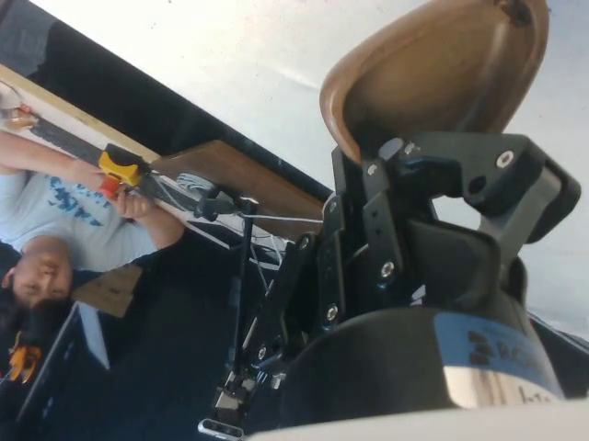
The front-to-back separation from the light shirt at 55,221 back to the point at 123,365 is 1.47 metres.
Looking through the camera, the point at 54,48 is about 1.40 metres away.
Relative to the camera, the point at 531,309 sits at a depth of 0.89 metres.
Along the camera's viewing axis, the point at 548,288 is 0.76 metres out.
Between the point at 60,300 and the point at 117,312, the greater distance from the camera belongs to the point at 117,312.
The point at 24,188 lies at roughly 1.68 metres from the camera.
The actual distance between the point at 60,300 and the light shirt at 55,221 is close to 0.25 metres.
